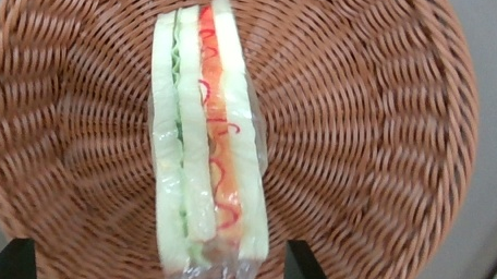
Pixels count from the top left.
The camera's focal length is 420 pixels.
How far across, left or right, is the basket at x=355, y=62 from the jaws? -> 117 mm right, approximately.
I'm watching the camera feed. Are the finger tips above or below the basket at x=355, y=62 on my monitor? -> The finger tips appear below the basket at x=355, y=62 in the photo.
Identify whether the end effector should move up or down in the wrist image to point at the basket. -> Should be up.
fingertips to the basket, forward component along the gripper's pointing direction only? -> Around 121 mm forward.
